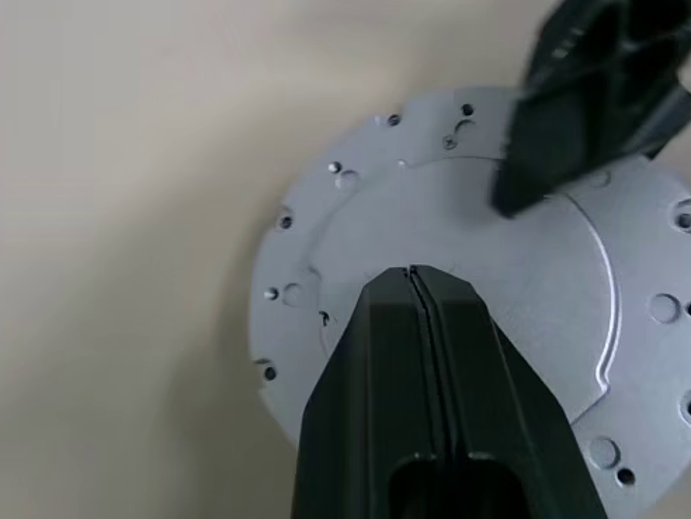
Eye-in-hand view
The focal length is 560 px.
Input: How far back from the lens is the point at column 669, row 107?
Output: 8.4 centimeters
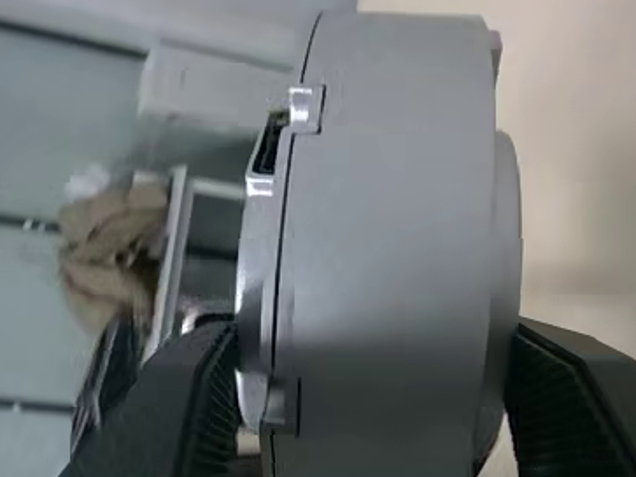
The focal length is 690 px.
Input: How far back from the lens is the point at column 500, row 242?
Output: 8.9 centimeters
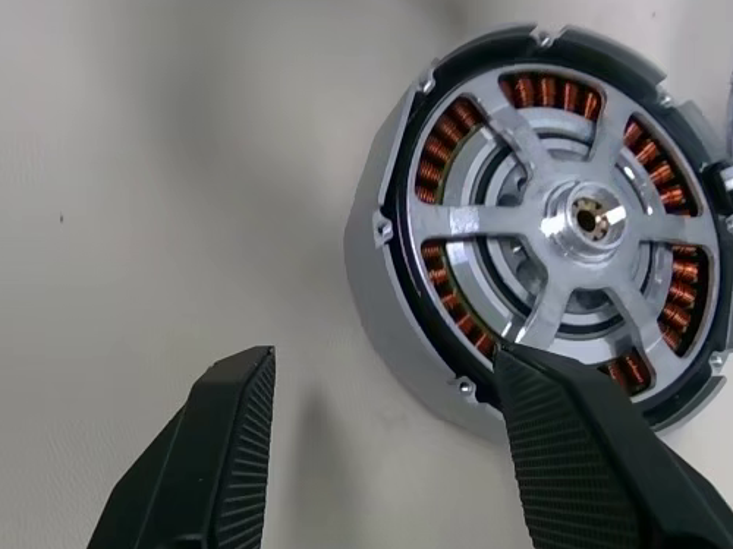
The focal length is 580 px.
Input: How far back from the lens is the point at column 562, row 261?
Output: 13.1 centimeters
